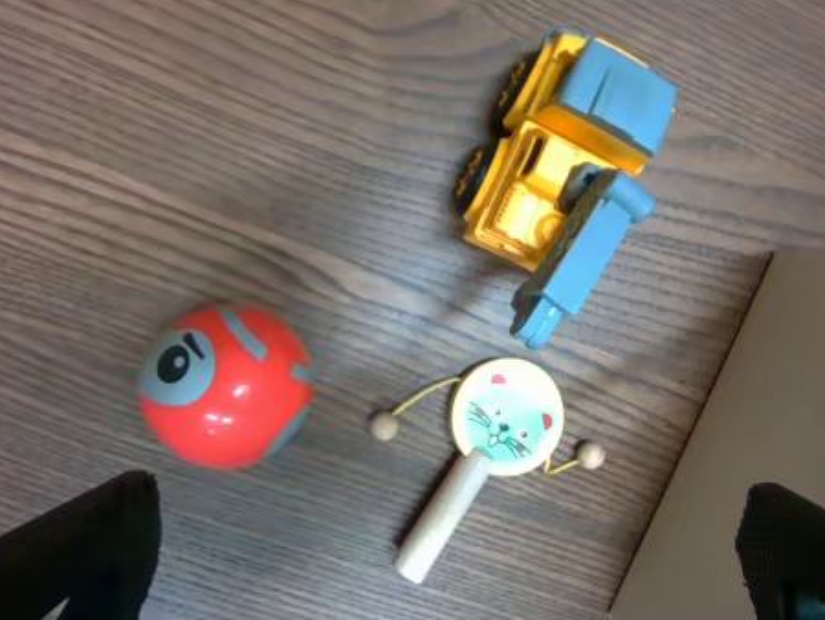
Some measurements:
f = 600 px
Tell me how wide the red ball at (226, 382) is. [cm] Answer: 5.7 centimetres.
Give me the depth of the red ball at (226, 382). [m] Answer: 0.197 metres.
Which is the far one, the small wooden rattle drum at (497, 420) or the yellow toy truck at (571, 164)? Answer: The small wooden rattle drum.
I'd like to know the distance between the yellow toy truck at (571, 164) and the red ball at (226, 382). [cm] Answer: 14.2 centimetres.
